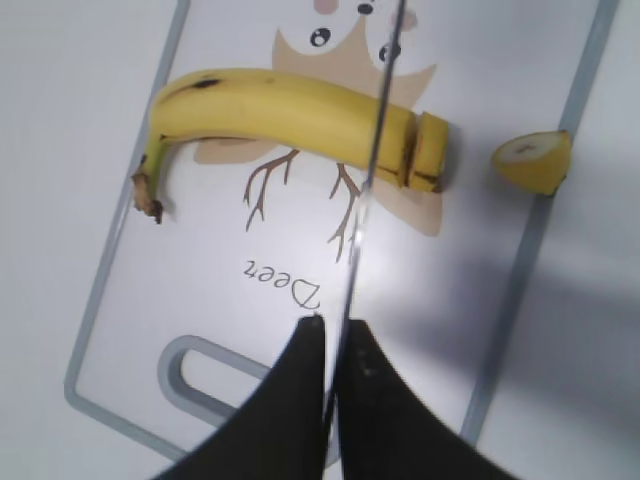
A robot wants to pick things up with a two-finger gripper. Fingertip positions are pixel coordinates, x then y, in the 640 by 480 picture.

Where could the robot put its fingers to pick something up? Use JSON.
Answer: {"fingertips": [[534, 95], [538, 234]]}

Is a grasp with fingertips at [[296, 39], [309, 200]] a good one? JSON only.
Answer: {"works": true}

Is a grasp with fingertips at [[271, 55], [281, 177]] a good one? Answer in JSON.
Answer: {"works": true}

